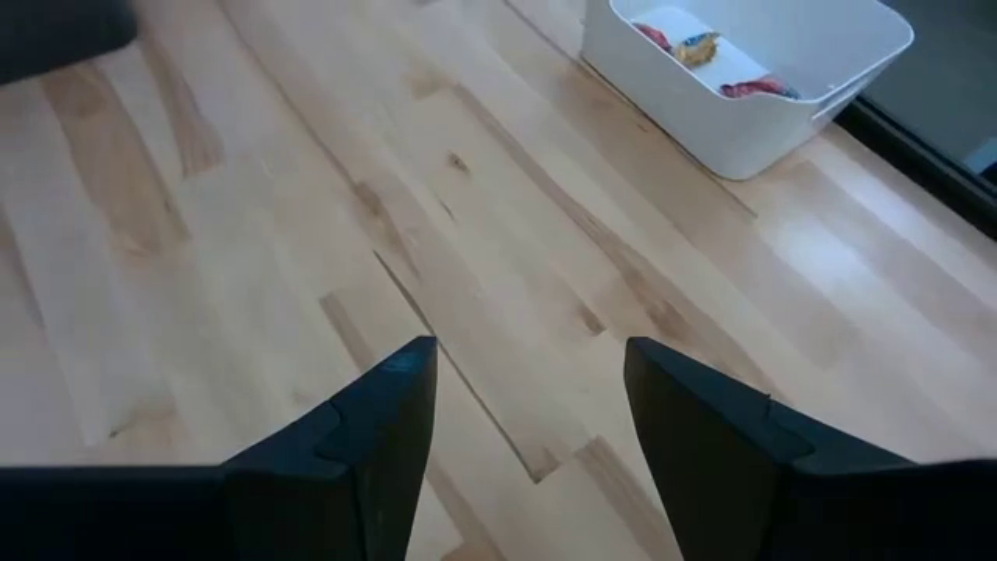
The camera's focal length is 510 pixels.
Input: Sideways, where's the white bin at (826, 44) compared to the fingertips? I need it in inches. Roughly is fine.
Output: Right 9 in
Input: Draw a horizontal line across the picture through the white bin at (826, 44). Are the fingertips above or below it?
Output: Below
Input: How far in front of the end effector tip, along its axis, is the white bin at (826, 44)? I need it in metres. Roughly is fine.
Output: 0.31 m
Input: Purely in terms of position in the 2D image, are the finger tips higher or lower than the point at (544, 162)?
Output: Lower
